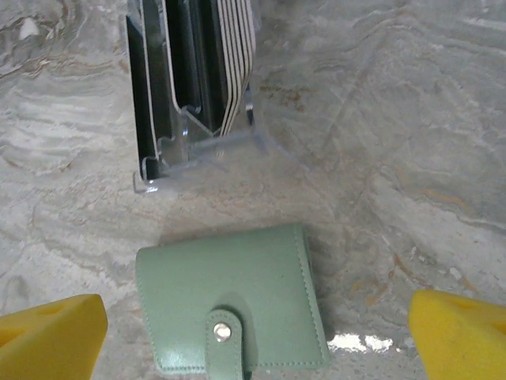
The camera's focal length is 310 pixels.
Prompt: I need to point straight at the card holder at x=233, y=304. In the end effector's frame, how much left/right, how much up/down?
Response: Left 1.2 cm and down 5.2 cm

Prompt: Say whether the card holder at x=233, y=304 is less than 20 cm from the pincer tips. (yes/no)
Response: Yes

